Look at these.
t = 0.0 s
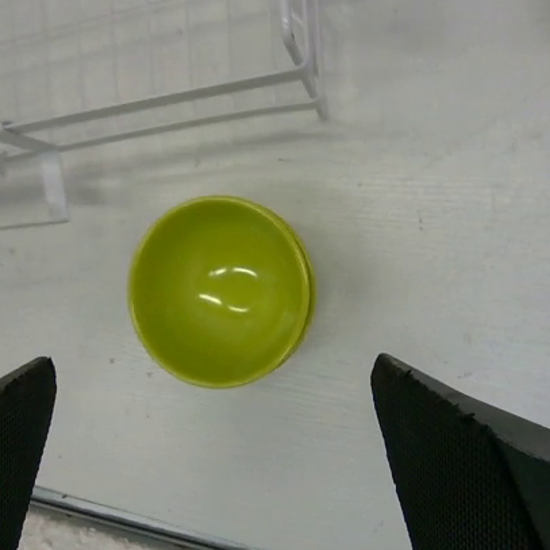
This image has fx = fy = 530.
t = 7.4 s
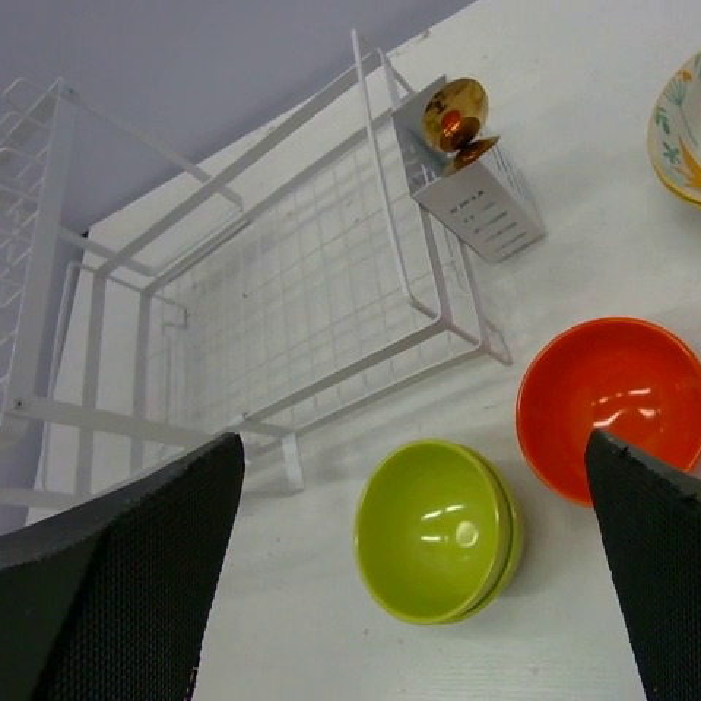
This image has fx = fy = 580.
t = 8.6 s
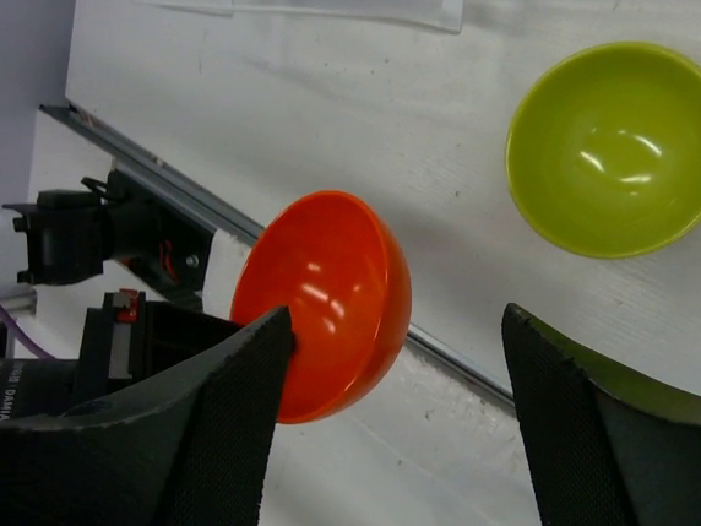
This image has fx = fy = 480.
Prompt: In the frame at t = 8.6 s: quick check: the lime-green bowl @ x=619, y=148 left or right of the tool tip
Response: It's right for the lime-green bowl @ x=619, y=148.

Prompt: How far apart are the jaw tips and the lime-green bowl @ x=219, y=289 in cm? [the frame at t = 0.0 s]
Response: 20 cm.

